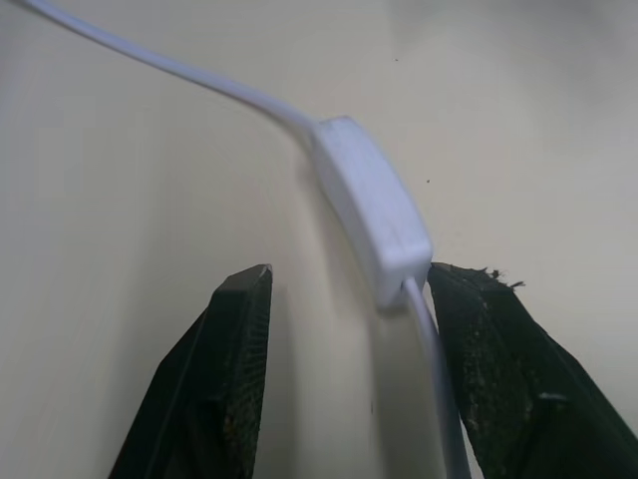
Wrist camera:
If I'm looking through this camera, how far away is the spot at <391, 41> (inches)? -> approx. 6.9 inches
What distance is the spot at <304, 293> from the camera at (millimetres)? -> approx. 119 millimetres
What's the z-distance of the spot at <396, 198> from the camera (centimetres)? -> approx. 10.1 centimetres
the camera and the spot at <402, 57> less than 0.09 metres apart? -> no
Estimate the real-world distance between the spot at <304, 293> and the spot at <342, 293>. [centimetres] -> approx. 1.1 centimetres
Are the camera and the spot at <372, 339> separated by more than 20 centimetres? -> no
